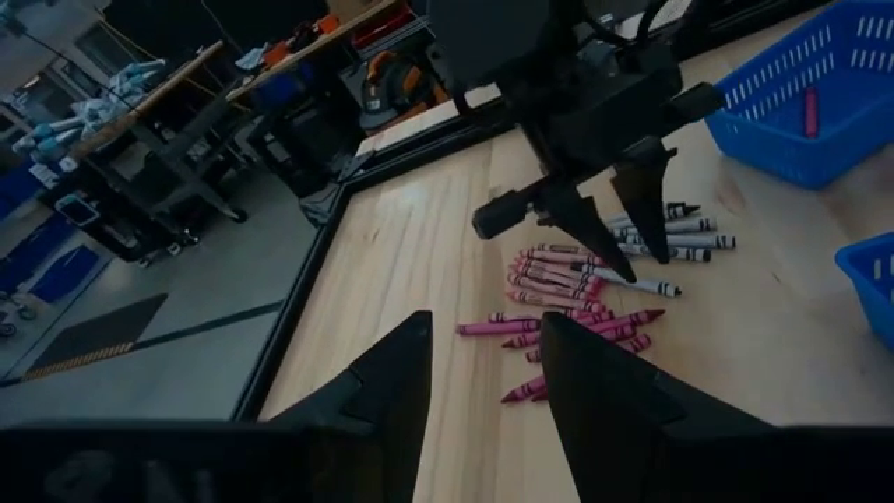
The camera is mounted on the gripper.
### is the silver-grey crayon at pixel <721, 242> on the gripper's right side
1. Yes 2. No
1

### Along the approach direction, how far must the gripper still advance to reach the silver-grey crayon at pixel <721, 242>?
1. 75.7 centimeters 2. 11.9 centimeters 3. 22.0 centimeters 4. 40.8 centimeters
3

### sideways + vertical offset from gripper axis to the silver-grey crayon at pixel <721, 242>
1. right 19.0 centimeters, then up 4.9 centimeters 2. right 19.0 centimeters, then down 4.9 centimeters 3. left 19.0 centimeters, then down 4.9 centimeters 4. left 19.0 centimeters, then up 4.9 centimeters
2

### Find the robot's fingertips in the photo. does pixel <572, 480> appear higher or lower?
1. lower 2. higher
1

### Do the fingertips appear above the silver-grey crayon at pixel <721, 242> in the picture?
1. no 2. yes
1

